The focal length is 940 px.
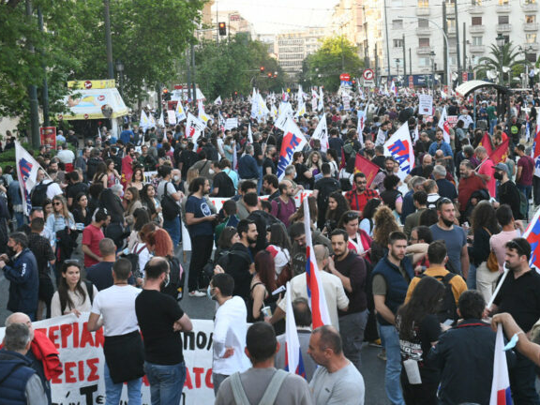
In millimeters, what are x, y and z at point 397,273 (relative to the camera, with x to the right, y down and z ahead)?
(1100, 609, 8112)

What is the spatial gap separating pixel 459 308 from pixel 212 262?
385cm

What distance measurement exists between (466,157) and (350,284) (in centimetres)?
868

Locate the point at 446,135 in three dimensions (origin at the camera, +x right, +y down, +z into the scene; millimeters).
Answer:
(3884, -1474, 20762)

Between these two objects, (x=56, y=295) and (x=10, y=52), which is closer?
(x=56, y=295)

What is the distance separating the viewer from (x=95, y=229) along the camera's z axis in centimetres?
1127

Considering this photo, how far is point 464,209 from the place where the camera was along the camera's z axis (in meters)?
13.4

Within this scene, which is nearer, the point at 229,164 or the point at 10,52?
the point at 229,164

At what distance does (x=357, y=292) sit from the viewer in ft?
28.0

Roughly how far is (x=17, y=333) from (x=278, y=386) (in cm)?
199

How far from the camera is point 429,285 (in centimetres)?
695

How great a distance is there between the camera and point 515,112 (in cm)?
3164

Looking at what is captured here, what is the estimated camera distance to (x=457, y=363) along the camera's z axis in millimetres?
6279

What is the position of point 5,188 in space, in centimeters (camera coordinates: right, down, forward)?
(-484, -25, 1710)

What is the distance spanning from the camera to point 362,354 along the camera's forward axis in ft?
33.5

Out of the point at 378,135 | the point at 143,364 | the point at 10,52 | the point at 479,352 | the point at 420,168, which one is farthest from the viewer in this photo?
the point at 378,135

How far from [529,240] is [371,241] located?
2746mm

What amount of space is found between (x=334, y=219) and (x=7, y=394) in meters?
6.03

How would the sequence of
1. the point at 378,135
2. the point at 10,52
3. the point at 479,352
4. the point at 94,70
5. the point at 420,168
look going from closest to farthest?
1. the point at 479,352
2. the point at 420,168
3. the point at 10,52
4. the point at 378,135
5. the point at 94,70

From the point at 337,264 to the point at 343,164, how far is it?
1144 centimetres

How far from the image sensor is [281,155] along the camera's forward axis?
1815 centimetres

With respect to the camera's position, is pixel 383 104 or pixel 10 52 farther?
pixel 383 104

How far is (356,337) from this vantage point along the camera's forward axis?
332 inches
